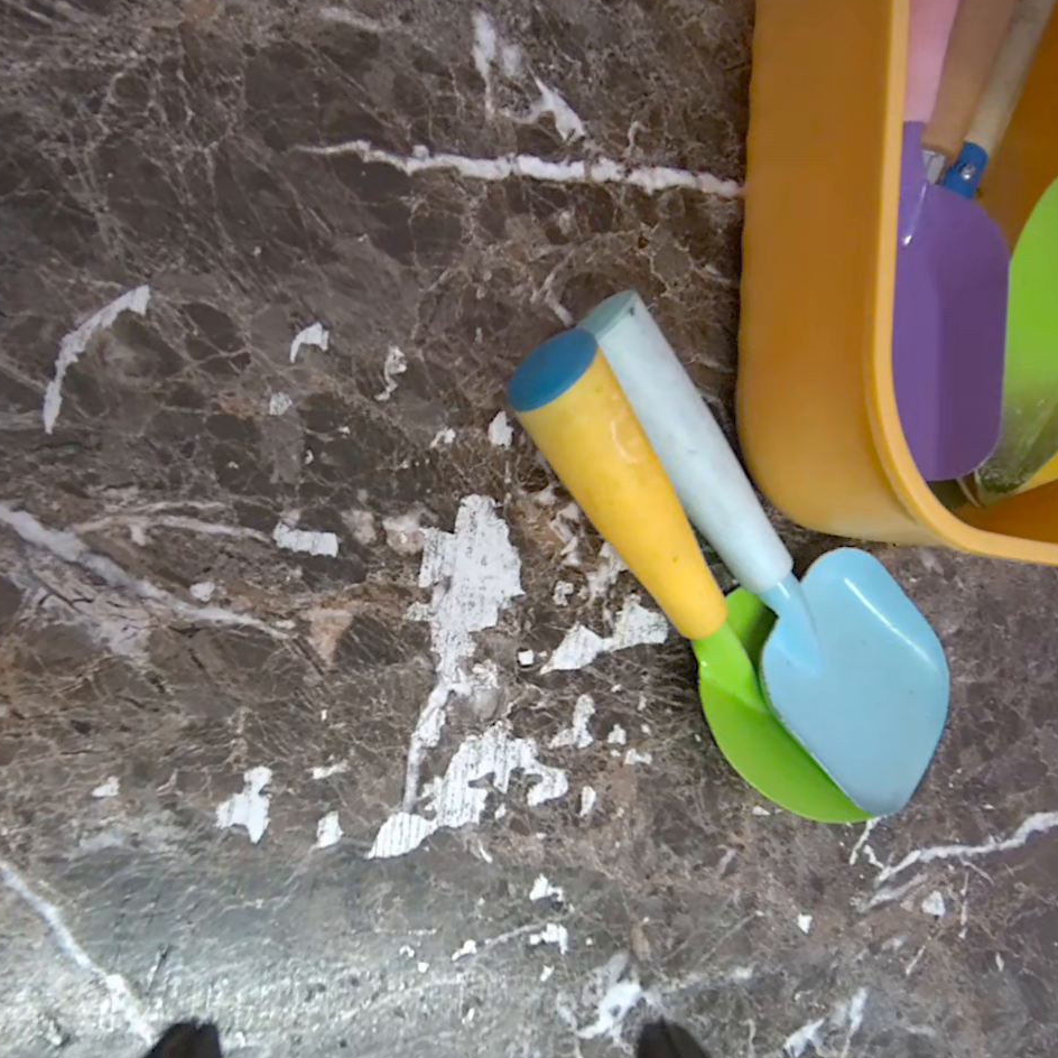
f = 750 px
The blue shovel is the target. Which way does the yellow handle have to move in the image to reach it, right or left?

right

Which direction in the image, down or up, should the yellow handle be moved toward the blue shovel?

down

Check this for me: is the yellow handle narrower than 4 cm? Write 1 for yes and 0 for no.

1

